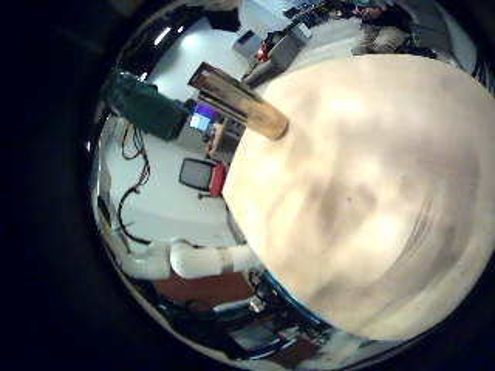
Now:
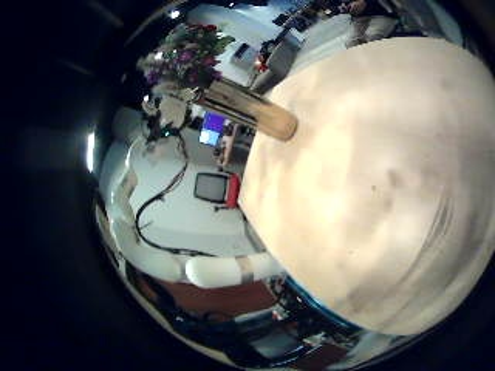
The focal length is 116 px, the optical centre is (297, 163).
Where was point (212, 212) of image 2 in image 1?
[196, 199]
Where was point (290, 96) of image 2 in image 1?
[284, 96]
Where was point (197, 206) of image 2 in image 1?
[181, 192]
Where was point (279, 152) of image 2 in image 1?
[267, 150]
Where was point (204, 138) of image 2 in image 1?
[195, 123]
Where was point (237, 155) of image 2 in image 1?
[226, 143]
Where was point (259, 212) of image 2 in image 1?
[242, 205]
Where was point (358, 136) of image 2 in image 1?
[347, 145]
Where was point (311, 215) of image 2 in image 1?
[293, 215]
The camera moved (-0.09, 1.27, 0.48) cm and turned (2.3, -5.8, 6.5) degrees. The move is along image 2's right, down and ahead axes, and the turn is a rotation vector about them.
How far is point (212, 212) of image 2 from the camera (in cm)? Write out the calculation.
Match in image 1: (196, 199)
Lens distortion: too large to triangulate
Depth ≈ 160.8 cm
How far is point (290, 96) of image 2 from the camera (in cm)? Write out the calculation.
Match in image 1: (284, 96)
Lens distortion: too large to triangulate
Depth ≈ 47.2 cm
